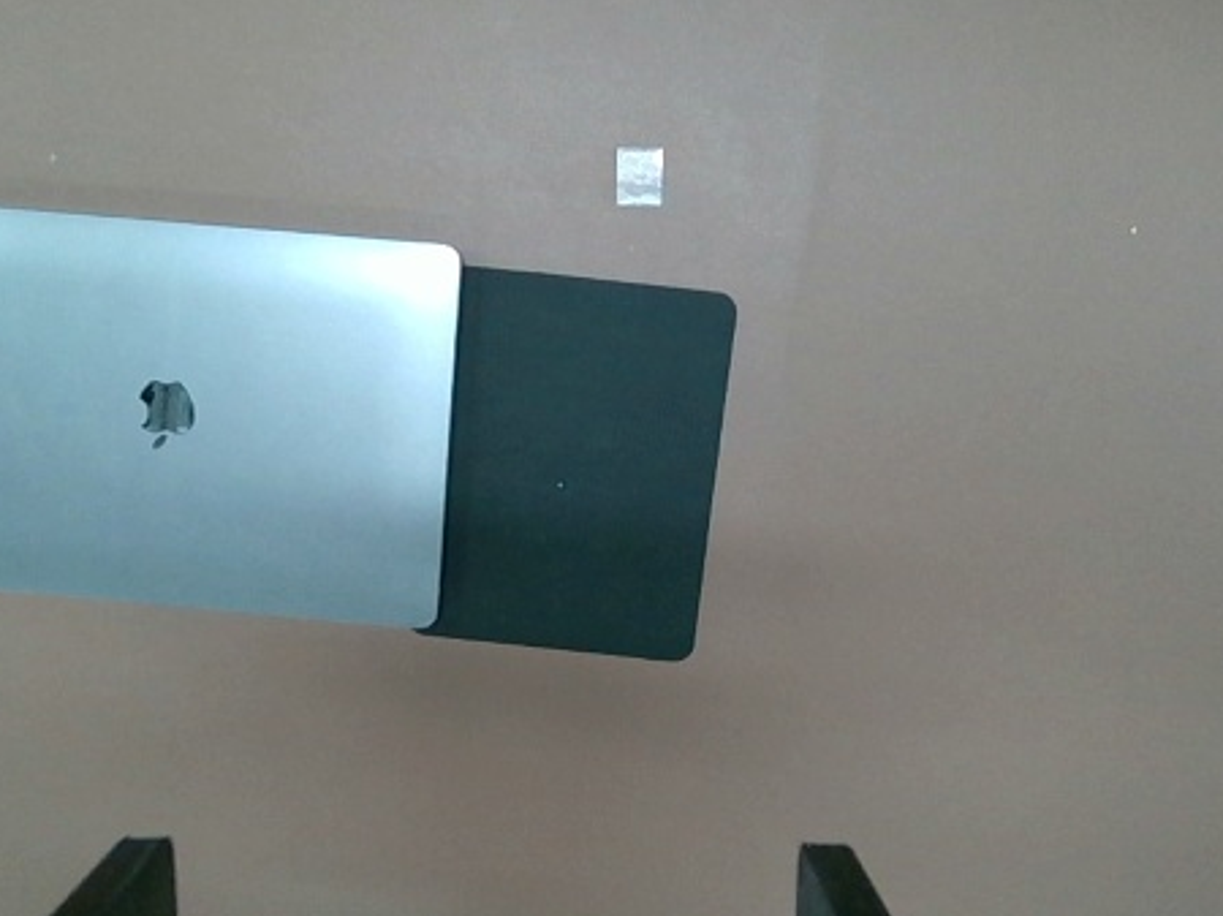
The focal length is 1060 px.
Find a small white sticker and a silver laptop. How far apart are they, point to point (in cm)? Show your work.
Small white sticker: at (640, 164), depth ≈ 55.7 cm
Silver laptop: at (175, 414), depth ≈ 57.2 cm
Gap across the image ≈ 28.4 cm
Depth gap = 57.2 - 55.7 = 1.5 cm
Straight-line distance = sqrt(gap across the image^2 + depth gap^2) = sqrt(28.4^2 + 1.5^2) = 28.4 cm
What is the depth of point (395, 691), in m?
0.60
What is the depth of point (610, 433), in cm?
57.8
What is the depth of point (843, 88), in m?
0.55
